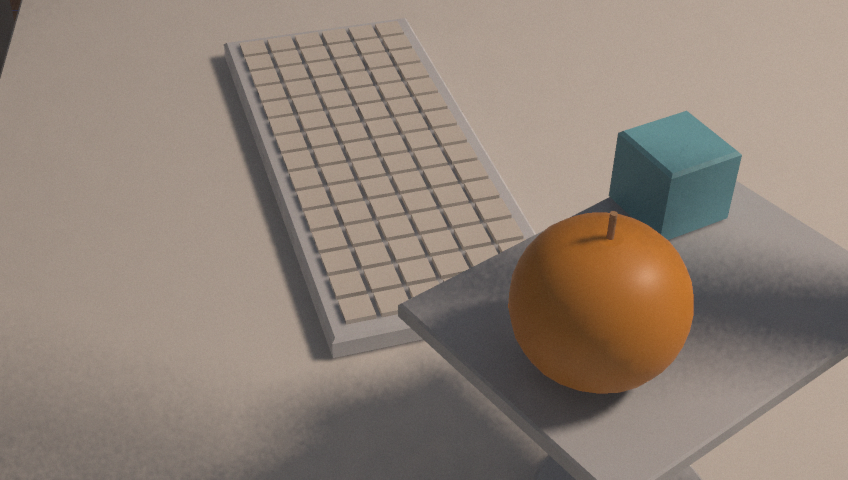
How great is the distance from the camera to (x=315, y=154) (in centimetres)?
71.7

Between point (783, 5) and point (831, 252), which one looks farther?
point (783, 5)

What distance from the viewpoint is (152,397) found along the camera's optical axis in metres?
0.588

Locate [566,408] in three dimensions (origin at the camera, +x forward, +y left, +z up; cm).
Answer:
(41.5, -4.9, -5.8)

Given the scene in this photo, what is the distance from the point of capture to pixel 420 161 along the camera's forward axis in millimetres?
713

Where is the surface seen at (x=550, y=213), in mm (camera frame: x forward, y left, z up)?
(705, -74, 16)

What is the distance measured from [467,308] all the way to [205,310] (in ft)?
0.743

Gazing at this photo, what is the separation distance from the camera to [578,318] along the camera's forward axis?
385 mm

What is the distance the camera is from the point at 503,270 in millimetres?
469

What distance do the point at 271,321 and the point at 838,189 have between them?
0.352 meters

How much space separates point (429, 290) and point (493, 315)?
0.027m

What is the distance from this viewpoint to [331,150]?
0.720m

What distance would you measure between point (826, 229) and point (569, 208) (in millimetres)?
149

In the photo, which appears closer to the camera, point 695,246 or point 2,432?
point 695,246

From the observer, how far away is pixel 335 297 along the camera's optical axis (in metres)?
0.625

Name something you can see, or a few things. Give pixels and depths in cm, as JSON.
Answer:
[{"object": "block", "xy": [674, 174], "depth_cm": 46.2}]

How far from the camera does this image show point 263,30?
2.821 feet

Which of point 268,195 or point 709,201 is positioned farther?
point 268,195
